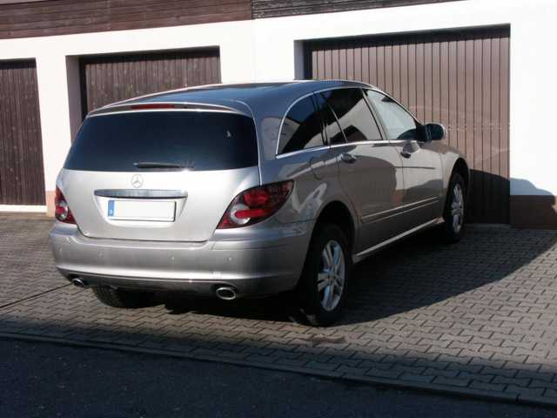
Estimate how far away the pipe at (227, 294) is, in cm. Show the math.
Opposite edges: (214, 293), (237, 293)
Physical span ~ 14.4 cm
Apparent span = 237 - 214 = 23 px
Focal length ~ 960 px
Distance = focal length * physical span / apparent span = 960 * 14.4 / 23 = 601.0 cm
